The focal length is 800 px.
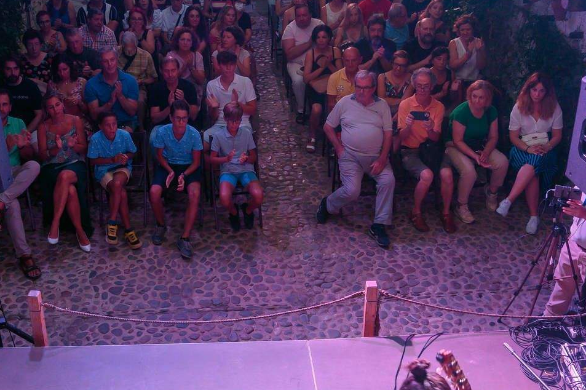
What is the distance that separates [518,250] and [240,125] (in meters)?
2.73

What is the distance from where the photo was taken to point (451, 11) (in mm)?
9747

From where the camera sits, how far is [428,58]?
8.43 metres

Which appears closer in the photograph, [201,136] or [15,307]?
[15,307]

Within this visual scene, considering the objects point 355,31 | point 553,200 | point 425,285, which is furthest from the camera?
point 355,31

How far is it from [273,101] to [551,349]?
5.75 meters

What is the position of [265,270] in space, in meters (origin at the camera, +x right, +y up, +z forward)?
(-0.24, -0.65, 6.85)

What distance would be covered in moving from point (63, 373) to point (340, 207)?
10.9ft

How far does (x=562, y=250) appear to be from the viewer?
233 inches

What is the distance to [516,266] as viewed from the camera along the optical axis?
22.9ft

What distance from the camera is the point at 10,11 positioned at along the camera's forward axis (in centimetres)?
927

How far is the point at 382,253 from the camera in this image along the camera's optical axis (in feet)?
23.4

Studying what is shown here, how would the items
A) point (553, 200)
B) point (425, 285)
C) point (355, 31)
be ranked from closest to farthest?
point (553, 200), point (425, 285), point (355, 31)

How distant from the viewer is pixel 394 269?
689 centimetres

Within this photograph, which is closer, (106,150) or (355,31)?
(106,150)

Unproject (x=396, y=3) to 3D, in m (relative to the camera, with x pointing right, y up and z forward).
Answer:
(1.22, 2.26, 9.44)

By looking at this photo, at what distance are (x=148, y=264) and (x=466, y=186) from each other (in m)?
3.05

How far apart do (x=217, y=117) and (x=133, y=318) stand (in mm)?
2418

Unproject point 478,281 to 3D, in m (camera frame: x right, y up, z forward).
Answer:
(1.55, -0.72, 6.74)

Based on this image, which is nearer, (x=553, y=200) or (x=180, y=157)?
(x=553, y=200)

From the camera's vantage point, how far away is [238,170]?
7.30m

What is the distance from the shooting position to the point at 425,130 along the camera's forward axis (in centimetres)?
761

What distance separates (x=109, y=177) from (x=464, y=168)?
329 centimetres
